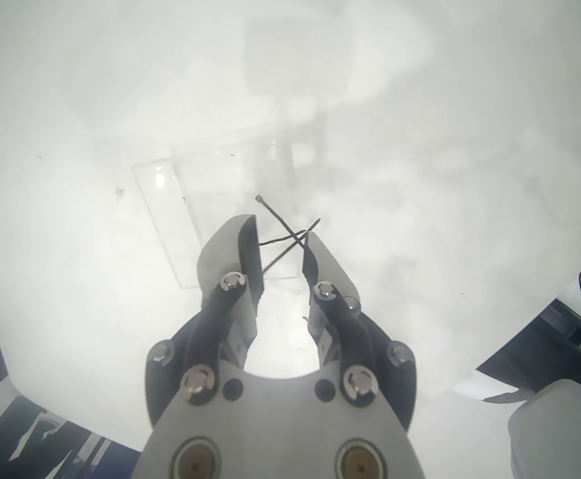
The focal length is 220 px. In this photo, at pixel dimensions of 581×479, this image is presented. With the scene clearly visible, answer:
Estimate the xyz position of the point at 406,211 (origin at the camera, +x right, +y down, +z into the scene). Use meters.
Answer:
(0.098, -0.022, 0.168)

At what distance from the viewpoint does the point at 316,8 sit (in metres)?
0.124

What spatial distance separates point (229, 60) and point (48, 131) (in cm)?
16.4

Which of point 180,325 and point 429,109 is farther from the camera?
point 180,325

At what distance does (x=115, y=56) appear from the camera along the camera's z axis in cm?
14.1

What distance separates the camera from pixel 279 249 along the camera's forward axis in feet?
0.625

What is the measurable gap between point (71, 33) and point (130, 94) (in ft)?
0.207

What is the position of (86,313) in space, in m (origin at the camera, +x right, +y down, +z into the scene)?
(-0.233, 0.089, 0.247)

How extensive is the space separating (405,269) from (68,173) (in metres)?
0.306

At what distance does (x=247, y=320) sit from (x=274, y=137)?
0.415ft

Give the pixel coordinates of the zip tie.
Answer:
(277, 217)

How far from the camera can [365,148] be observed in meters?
0.154

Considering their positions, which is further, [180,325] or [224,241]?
[180,325]

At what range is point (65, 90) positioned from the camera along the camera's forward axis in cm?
15.1

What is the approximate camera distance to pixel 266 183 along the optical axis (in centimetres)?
17.0

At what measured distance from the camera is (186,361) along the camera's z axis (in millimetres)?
66

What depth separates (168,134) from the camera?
0.526 feet

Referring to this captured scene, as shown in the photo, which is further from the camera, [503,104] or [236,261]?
[503,104]
